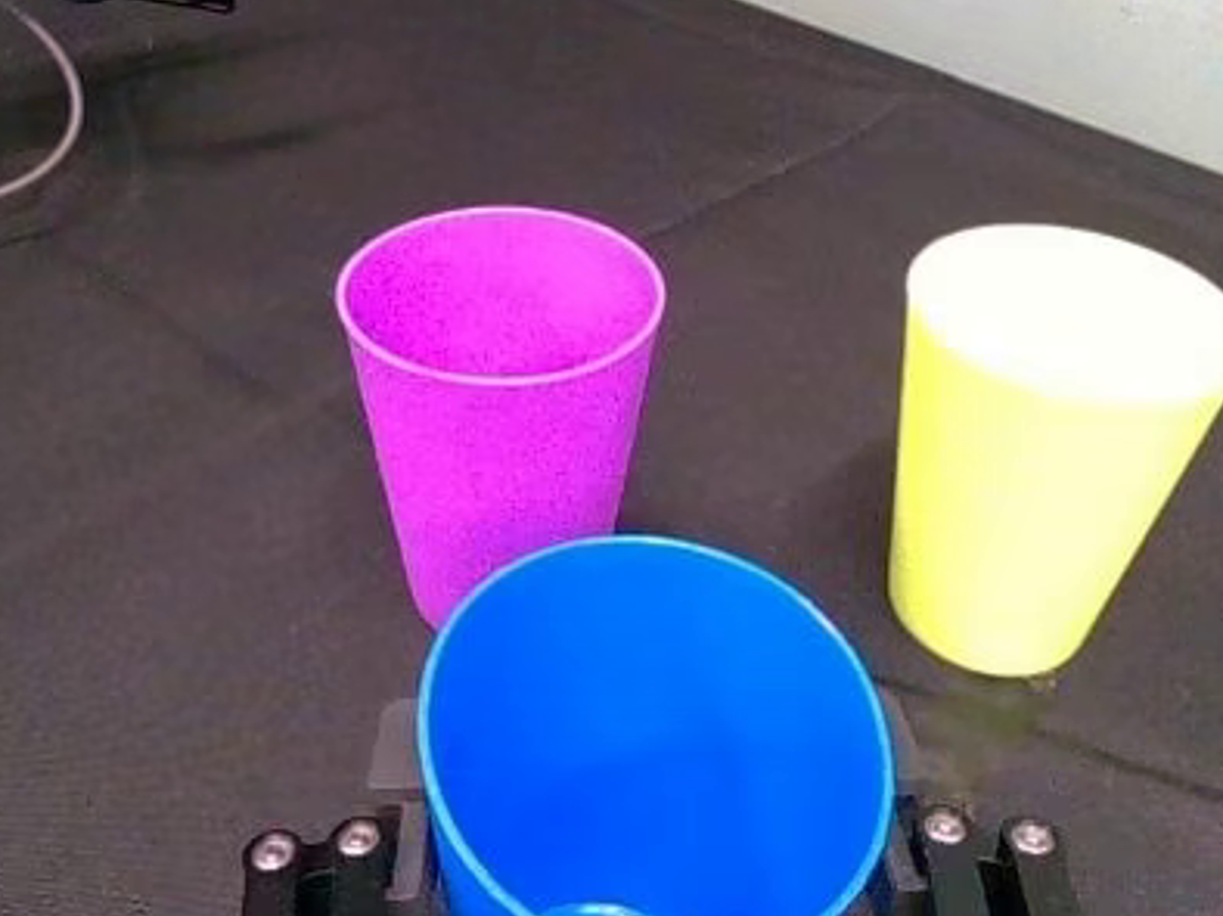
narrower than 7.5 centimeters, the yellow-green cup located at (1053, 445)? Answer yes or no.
yes
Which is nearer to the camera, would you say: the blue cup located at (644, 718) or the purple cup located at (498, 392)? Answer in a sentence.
Measured from the camera, the closer of the blue cup located at (644, 718) and the purple cup located at (498, 392) is the blue cup.
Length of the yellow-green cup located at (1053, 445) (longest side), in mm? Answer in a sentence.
In real life, the yellow-green cup located at (1053, 445) is about 94 millimeters long.
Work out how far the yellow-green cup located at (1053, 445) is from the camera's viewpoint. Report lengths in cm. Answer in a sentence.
The yellow-green cup located at (1053, 445) lies at roughly 21.8 centimeters from the camera.
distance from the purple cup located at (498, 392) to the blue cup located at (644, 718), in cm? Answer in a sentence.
Measured point to point, the purple cup located at (498, 392) and the blue cup located at (644, 718) are 6.1 centimeters apart.
